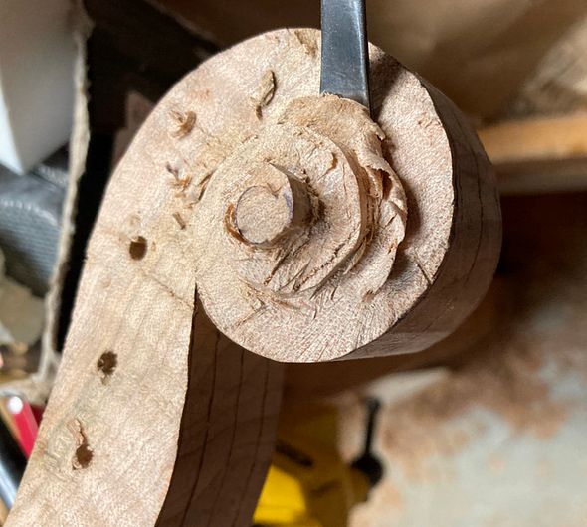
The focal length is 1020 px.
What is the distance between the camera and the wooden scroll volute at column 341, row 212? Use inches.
5.7 inches
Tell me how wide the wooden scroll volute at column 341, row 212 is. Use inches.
1.8 inches
